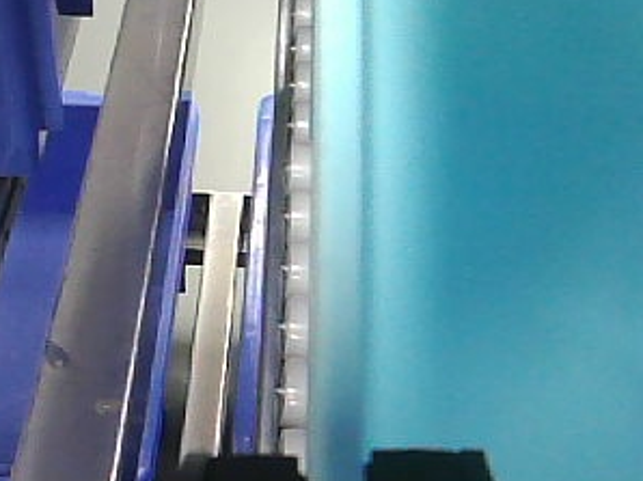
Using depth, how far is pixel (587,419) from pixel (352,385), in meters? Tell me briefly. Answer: Roughly 0.110 m.
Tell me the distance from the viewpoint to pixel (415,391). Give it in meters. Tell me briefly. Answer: I'd say 0.213 m.
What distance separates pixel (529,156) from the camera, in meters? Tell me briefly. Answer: I'd estimate 0.214 m.
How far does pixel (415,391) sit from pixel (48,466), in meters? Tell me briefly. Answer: I'd say 0.203 m.
